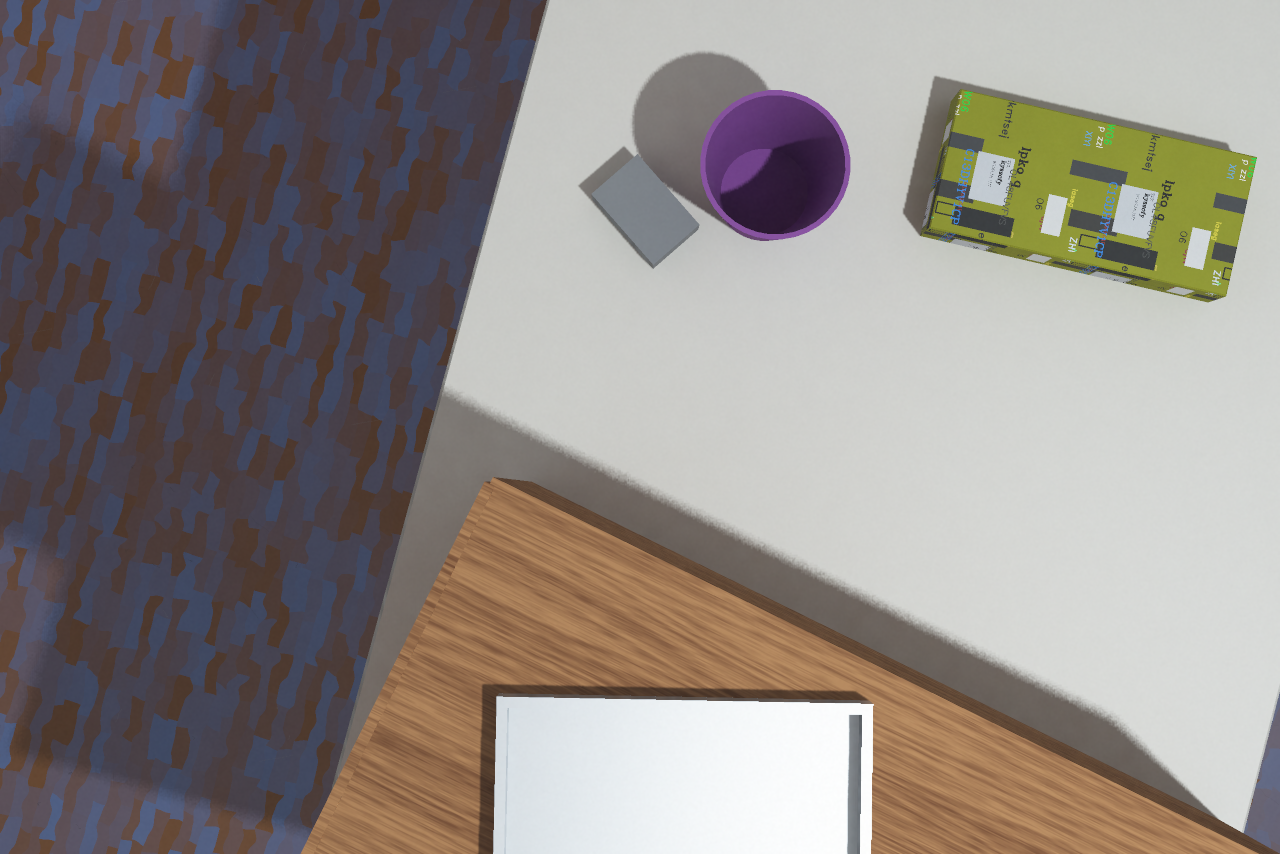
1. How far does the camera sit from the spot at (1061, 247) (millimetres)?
1147 mm
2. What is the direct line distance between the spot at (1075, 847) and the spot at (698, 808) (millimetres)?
173 mm
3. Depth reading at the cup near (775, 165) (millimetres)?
1183 mm
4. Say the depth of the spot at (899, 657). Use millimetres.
1176 mm
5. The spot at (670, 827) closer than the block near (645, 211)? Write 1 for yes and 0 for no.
1
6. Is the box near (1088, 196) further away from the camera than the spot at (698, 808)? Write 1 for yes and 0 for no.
1
